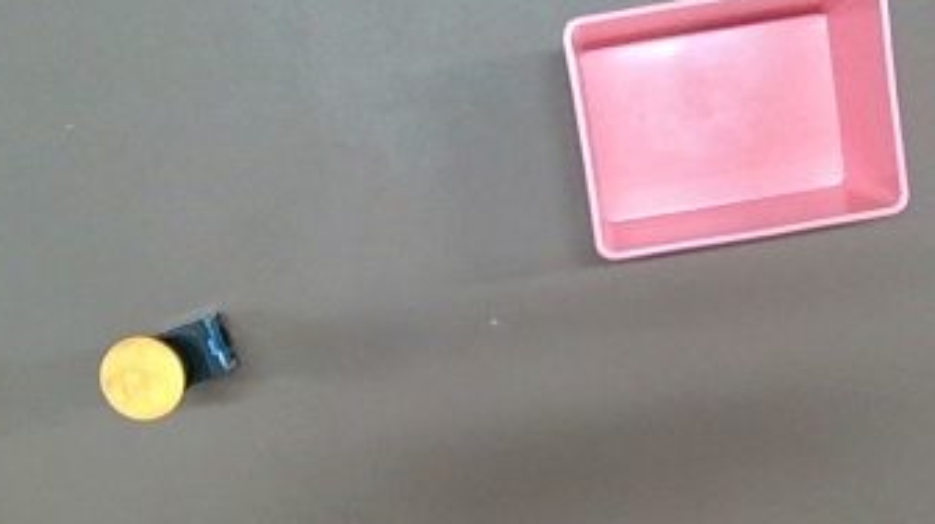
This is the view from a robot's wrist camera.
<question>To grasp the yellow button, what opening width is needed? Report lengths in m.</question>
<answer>~0.036 m.</answer>
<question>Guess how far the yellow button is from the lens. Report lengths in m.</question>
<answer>~0.485 m.</answer>
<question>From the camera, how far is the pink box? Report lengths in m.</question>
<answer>~0.547 m.</answer>
